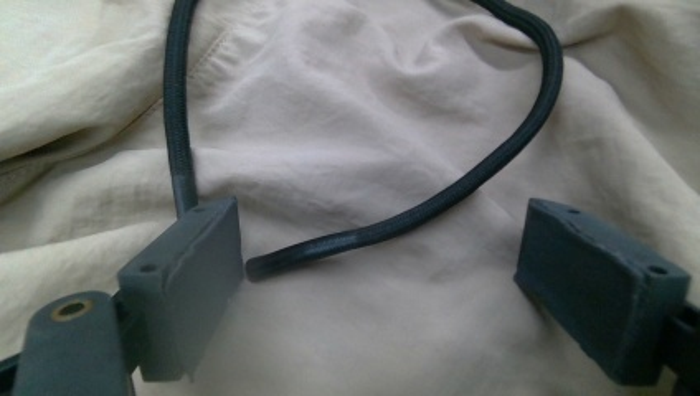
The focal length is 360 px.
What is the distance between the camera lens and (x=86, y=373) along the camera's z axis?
0.153ft

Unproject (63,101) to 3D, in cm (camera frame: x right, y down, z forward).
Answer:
(-10.3, -3.5, 12.9)

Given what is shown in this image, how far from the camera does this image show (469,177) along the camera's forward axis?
5.06 inches

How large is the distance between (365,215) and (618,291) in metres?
0.07

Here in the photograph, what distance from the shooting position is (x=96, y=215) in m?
0.10

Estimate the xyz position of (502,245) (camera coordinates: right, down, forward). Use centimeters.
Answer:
(4.4, 1.4, 10.3)

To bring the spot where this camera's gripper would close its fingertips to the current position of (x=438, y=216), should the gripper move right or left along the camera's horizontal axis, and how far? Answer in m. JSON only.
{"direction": "right", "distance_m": 0.023}

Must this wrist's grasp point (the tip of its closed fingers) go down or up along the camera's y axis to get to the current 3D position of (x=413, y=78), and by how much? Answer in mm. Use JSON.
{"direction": "up", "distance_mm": 54}

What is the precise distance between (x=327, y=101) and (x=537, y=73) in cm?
8.8

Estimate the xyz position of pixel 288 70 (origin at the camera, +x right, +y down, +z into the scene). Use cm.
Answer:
(-2.4, -5.0, 14.0)

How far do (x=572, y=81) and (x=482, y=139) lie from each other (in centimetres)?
4.2

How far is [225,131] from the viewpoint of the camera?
5.34 inches

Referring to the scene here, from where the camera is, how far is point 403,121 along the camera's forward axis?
0.464ft

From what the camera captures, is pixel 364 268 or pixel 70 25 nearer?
pixel 364 268

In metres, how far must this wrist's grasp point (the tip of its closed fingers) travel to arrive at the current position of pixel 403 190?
0.02

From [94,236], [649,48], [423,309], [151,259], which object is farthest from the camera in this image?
[649,48]

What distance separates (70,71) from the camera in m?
0.13

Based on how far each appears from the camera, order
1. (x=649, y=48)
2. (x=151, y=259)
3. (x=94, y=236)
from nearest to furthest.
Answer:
(x=151, y=259) → (x=94, y=236) → (x=649, y=48)

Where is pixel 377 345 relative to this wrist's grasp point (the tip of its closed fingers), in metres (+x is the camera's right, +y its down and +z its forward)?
(0.000, 0.041, 0.001)

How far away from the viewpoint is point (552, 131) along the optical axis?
0.14 metres

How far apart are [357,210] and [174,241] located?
0.05 metres

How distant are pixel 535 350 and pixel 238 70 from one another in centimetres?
14.6

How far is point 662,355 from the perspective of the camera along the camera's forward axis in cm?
6.9

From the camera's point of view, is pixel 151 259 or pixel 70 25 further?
pixel 70 25

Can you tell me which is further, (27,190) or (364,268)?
(27,190)

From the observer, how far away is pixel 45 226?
11.7cm

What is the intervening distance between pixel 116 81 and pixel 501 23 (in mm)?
156
